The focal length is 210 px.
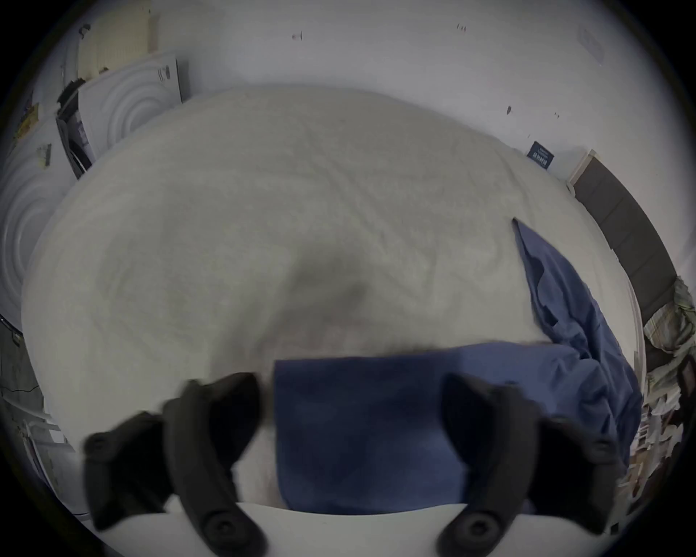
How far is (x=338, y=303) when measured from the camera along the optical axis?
0.124 m

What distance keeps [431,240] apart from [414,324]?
0.078 meters

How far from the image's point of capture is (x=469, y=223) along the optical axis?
18.9cm

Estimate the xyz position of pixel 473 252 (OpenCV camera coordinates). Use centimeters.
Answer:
(11.5, -2.5, 16.7)

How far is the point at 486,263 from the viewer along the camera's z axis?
16.4 cm

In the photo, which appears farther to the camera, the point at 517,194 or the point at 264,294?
the point at 517,194

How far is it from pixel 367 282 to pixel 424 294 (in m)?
0.041

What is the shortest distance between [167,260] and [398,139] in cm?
34.1

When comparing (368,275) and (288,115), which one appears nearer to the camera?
(368,275)

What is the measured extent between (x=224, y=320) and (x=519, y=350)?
0.218 meters

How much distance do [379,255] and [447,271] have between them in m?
0.056

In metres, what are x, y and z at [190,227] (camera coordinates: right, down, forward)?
(-0.131, -0.043, 0.136)

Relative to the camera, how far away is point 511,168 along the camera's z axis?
0.373 meters

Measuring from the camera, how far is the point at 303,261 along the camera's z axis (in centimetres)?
13.5

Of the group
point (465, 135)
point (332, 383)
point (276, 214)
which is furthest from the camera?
point (465, 135)

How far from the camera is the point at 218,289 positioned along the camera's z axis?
0.115m

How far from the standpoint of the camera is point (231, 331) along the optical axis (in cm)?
10.5

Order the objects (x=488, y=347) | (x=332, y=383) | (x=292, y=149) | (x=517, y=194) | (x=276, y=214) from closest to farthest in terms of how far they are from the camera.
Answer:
(x=332, y=383) → (x=488, y=347) → (x=276, y=214) → (x=292, y=149) → (x=517, y=194)

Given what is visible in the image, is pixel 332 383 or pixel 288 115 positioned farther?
pixel 288 115

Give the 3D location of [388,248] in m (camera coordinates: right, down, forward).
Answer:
(0.030, -0.023, 0.151)

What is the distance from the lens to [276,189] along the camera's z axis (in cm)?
16.8

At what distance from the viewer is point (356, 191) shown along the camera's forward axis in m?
0.180

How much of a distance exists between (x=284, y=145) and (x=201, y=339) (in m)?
0.230
